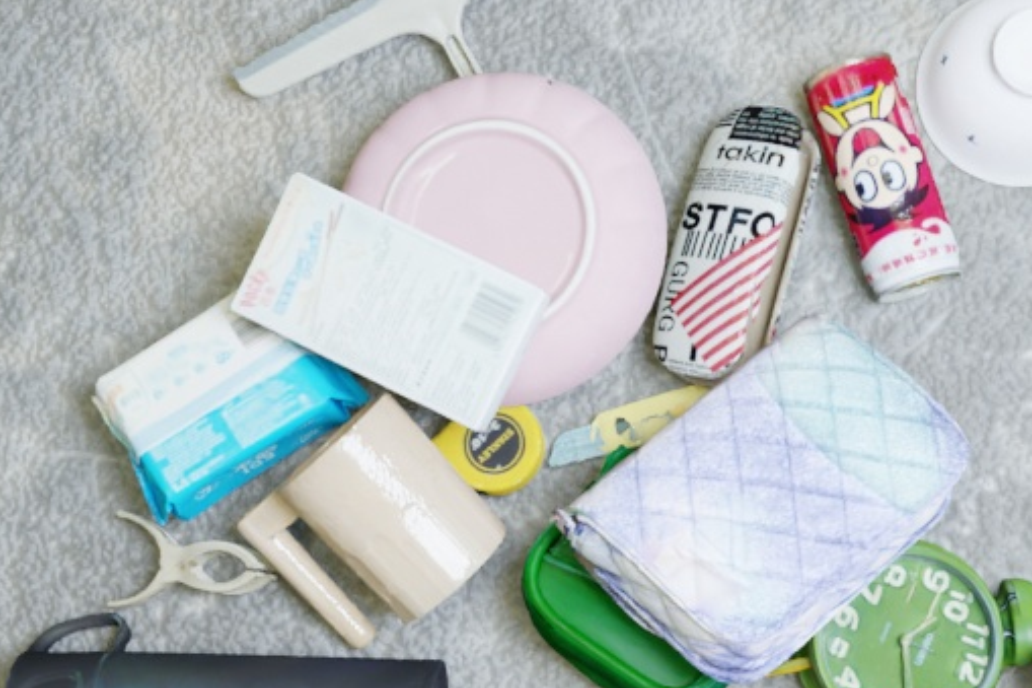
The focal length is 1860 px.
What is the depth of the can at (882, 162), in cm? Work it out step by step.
Edges: (846, 63), (922, 287)
Physical span ≈ 13.4 cm
Span in the image = √((922 − 846)² + (287 − 63)²) = 237 px
Depth = focal length × physical span / span in the image = 1860 × 13.4 / 237 = 105.2 cm
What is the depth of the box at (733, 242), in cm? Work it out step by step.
Edges: (767, 104), (694, 380)
Physical span ≈ 16.3 cm
Span in the image = √((767 − 694)² + (380 − 104)²) = 285 px
Depth = focal length × physical span / span in the image = 1860 × 16.3 / 285 = 106.4 cm
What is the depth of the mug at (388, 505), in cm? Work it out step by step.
Edges: (297, 594), (446, 459)
Physical span ≈ 11.2 cm
Span in the image = √((446 − 297)² + (594 − 459)²) = 201 px
Depth = focal length × physical span / span in the image = 1860 × 11.2 / 201 = 103.6 cm
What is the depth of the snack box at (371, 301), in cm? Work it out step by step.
Edges: (258, 244), (517, 369)
Physical span ≈ 15.6 cm
Span in the image = √((517 − 258)² + (369 − 244)²) = 288 px
Depth = focal length × physical span / span in the image = 1860 × 15.6 / 288 = 100.8 cm
